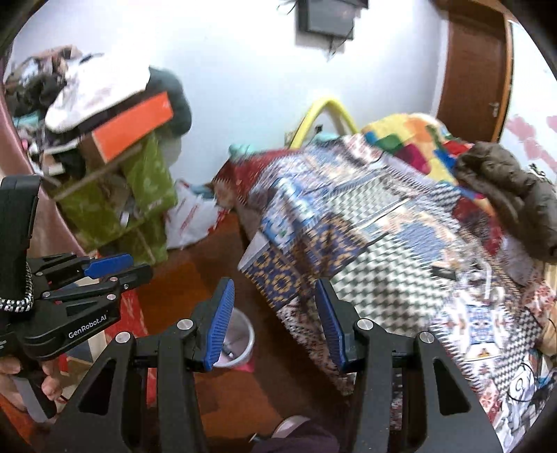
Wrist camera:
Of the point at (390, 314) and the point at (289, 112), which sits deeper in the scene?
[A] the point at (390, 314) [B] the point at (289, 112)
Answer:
B
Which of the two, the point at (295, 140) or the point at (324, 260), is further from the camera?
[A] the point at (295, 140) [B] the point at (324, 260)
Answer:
A
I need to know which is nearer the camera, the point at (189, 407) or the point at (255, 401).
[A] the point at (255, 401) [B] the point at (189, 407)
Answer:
B
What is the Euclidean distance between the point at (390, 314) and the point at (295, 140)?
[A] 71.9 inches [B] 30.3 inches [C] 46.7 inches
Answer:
C
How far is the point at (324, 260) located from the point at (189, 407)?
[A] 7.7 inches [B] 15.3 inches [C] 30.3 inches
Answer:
B
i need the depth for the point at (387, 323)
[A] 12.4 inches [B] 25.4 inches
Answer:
A
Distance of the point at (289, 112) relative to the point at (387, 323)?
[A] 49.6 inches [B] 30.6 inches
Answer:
A
